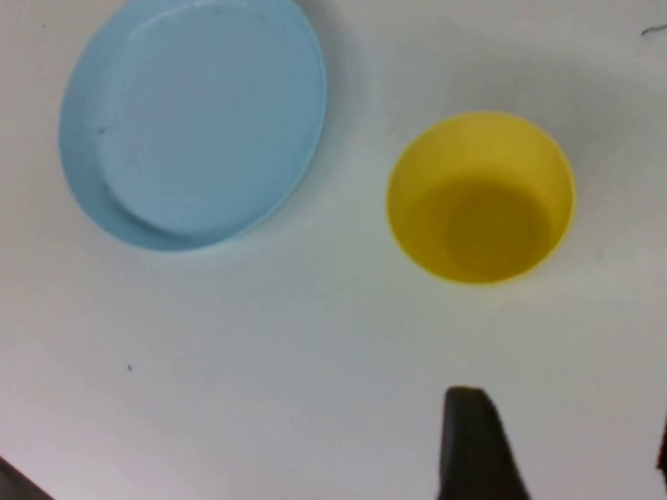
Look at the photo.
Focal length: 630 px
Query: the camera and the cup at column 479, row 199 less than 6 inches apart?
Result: No.
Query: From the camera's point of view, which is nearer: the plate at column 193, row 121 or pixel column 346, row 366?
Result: Pixel column 346, row 366.
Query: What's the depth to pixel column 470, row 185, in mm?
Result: Roughly 353 millimeters.
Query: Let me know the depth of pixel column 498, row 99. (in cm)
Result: Roughly 37.2 centimeters.
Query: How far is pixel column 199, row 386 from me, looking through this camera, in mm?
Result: Roughly 389 millimeters.
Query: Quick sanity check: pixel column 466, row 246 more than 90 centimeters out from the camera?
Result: No.
